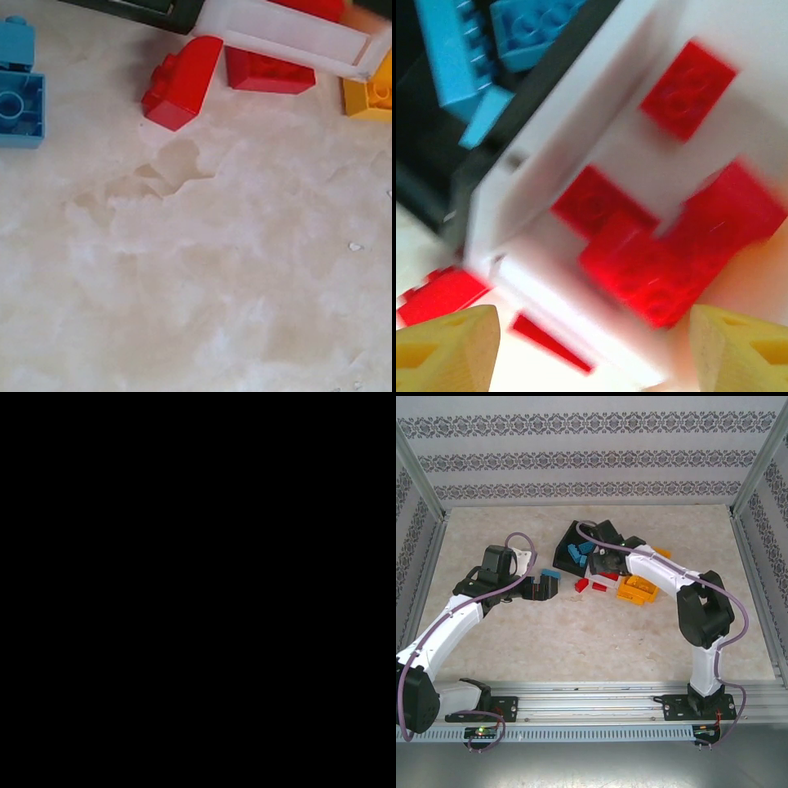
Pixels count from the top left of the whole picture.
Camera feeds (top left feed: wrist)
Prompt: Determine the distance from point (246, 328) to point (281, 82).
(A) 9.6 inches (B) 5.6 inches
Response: B

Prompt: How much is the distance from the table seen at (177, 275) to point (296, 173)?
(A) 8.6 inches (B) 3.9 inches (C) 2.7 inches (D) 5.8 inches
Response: B

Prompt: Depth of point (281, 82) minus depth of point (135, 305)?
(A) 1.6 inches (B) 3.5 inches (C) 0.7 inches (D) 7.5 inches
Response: A

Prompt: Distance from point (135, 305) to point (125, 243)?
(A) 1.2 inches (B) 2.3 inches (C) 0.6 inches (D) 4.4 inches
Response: A

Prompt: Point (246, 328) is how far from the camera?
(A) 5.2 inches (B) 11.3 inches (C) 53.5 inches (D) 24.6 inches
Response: B

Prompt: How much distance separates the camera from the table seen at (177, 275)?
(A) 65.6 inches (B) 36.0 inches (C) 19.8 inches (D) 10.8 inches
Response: D

